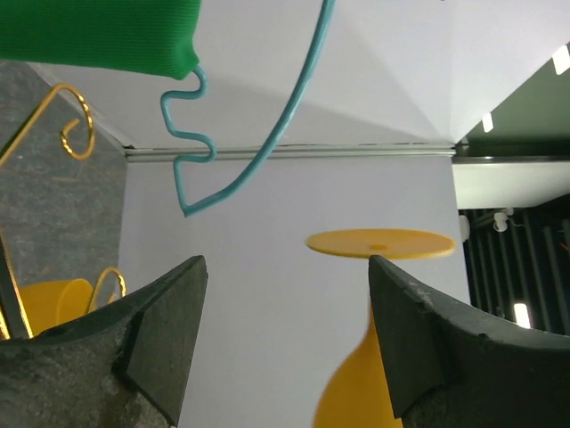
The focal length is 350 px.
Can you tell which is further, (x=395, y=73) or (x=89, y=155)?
(x=89, y=155)

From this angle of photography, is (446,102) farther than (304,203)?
No

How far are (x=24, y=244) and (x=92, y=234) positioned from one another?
0.669 feet

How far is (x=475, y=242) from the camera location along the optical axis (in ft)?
8.977

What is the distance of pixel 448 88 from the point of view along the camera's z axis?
0.727 metres

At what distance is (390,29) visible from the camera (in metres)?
0.553

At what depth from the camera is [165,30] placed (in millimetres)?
170

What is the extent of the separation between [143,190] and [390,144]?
0.719 m

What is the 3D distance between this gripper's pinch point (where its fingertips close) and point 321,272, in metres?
0.802

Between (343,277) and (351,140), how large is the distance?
0.380 meters

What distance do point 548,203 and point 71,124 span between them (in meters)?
2.440

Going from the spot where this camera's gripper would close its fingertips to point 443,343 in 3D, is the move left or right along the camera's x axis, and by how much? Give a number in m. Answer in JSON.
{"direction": "right", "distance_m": 0.036}

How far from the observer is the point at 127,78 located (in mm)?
653

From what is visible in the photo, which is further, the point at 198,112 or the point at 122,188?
the point at 122,188

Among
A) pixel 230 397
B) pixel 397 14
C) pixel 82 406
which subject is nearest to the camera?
pixel 82 406

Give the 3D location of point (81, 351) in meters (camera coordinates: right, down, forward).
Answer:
(-0.037, 0.024, 0.060)

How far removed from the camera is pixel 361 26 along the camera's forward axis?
54.5cm

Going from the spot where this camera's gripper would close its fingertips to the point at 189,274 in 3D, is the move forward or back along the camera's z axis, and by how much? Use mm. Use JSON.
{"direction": "back", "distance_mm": 26}

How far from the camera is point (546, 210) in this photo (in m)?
2.130

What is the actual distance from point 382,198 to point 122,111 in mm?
701

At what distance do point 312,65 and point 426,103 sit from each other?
66.9cm

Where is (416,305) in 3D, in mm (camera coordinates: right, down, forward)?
(33, 24, 91)

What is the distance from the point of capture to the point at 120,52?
17.3 cm

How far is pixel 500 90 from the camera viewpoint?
737mm

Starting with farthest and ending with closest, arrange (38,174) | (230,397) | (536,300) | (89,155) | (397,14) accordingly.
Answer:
(536,300)
(230,397)
(89,155)
(38,174)
(397,14)

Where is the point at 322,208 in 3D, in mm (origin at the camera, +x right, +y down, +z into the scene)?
(91, -15, 980)

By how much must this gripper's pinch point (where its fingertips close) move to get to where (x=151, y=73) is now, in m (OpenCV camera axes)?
(-0.073, -0.095, 0.039)
